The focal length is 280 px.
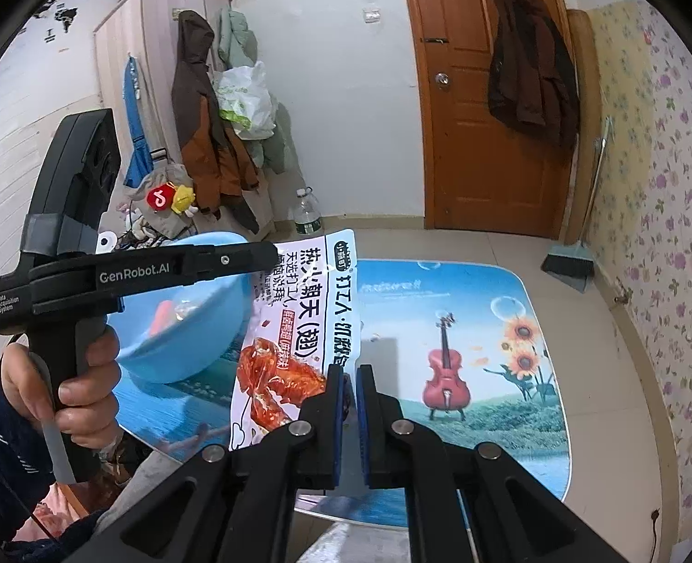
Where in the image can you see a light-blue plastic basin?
(200, 346)

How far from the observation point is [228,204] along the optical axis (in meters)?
1.18

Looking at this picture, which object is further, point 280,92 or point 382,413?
point 280,92

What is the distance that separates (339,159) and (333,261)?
1.53 m

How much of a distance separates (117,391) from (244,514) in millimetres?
385

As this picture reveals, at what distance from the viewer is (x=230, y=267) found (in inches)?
5.98

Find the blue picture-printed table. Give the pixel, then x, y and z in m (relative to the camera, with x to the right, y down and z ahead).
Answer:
(507,420), at (0.147, 0.123, 0.200)

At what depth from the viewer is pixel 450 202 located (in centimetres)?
152.1

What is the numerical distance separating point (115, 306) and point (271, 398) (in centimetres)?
9.4

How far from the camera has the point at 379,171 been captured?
1537mm

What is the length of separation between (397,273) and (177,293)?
349 millimetres

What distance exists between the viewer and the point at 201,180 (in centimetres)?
101.6

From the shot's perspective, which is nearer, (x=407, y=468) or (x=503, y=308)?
(x=407, y=468)

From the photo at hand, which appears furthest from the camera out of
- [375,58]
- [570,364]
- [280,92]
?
[280,92]

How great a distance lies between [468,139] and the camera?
4.163 ft

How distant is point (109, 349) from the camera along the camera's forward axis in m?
0.11

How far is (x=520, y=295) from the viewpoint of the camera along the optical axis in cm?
33.4

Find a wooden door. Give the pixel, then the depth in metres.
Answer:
(480, 135), 1.233 metres

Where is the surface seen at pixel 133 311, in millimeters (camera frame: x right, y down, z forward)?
(-330, 40, 342)

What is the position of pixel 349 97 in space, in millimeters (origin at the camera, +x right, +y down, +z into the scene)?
(20, -1002, 1291)
